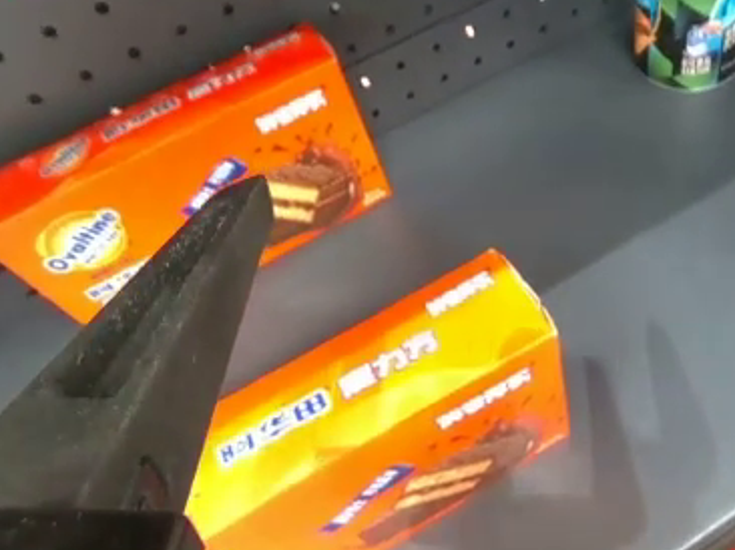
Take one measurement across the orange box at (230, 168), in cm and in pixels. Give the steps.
Physical size ~ 16.6 cm
Edge pixels: (15, 272), (357, 107)
Apparent size = sqrt((357 - 15)**2 + (272 - 107)**2) = 380 px
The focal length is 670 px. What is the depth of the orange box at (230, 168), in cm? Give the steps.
Depth = focal length * physical size / apparent size = 670 * 16.6 / 380 = 29.3 cm
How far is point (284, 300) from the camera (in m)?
0.35
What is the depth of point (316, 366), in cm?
20.4
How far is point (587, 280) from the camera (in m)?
0.33
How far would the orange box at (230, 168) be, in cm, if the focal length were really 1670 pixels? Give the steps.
Depth = focal length * physical size / apparent size = 1670 * 16.6 / 380 = 73.0 cm
